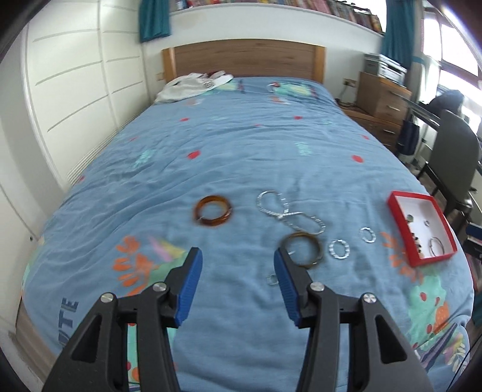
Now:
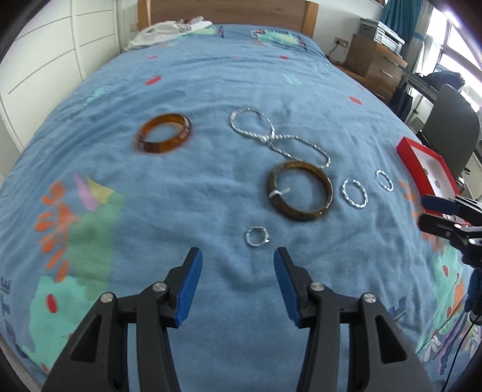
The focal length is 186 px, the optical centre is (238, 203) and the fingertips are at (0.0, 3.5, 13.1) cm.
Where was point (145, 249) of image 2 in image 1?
[209, 286]
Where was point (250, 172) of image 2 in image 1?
[270, 240]
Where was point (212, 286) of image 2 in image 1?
[248, 306]
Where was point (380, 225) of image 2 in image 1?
[356, 269]
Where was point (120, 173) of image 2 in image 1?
[187, 238]
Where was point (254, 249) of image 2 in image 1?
[271, 286]
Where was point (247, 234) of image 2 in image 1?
[268, 278]
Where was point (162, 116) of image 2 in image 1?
[210, 196]
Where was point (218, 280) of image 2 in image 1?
[251, 303]
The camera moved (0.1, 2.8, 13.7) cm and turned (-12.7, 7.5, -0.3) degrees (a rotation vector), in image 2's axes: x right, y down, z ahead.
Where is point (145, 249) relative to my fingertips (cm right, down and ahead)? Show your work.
Match in image 1: (209, 286)
Lens distortion: too large to triangulate
Estimated depth ≈ 14.9 cm
Right of the camera ≈ -8.5 cm
Down from the camera ≈ 4.1 cm
Offset = (right, down, depth) - fingertips = (-8.5, 4.1, 14.9) - (0.0, 3.5, 13.1) = (-8.5, 0.6, 1.8) cm
If I closed now, would that point be between the fingertips? no
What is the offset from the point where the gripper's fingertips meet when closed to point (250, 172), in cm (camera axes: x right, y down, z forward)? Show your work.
Match in image 1: (270, 240)
Lens distortion: too large to triangulate
Estimated depth ≈ 20.2 cm
Right of the camera = (x - centre x) · depth / focal length = (250 - 238) · 20.2 / 186 = 1.3 cm
Down from the camera = (y - centre y) · depth / focal length = (172 - 203) · 20.2 / 186 = -3.4 cm
Offset = (right, down, depth) - fingertips = (1.3, -3.4, 20.2) - (0.0, 3.5, 13.1) = (1.3, -6.9, 7.1) cm
If I closed now, would that point be between the fingertips? no
